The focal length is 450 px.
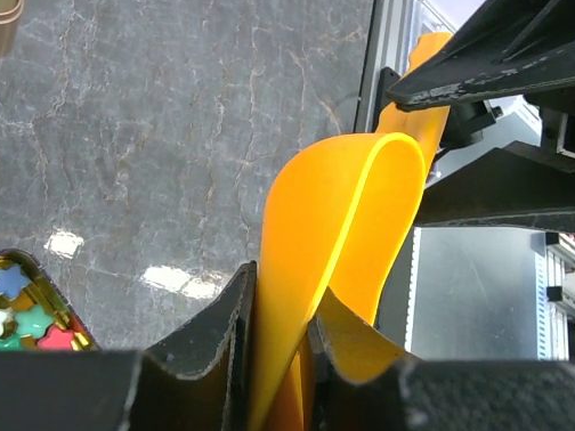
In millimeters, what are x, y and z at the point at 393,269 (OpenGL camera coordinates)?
(134, -69, -572)

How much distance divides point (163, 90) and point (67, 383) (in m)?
0.425

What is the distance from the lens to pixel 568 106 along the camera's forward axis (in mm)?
190

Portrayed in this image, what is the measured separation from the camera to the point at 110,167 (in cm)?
37.7

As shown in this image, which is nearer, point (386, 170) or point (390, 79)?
point (386, 170)

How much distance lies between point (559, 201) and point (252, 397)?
143 millimetres

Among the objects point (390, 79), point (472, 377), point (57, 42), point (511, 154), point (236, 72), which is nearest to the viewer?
point (472, 377)

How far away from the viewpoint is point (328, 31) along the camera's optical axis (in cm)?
59.4

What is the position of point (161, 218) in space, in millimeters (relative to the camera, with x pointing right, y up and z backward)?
(-112, -3, -397)

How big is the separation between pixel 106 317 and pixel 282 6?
416 millimetres

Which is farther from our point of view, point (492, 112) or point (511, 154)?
point (492, 112)

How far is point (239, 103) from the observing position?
0.477 meters

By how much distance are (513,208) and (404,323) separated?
16.32 inches

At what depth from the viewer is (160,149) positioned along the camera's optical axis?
409mm

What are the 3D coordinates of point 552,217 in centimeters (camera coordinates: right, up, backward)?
(10.3, -0.1, -17.4)

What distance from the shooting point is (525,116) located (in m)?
0.924

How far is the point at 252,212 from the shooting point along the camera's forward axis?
0.459m

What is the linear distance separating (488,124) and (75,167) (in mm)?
429

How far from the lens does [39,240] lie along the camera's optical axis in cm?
33.3

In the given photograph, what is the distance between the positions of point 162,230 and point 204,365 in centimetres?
33.9

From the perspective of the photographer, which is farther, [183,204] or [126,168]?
[183,204]

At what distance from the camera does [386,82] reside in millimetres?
631

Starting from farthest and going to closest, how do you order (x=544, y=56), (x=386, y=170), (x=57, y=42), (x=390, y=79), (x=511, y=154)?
1. (x=390, y=79)
2. (x=57, y=42)
3. (x=511, y=154)
4. (x=386, y=170)
5. (x=544, y=56)
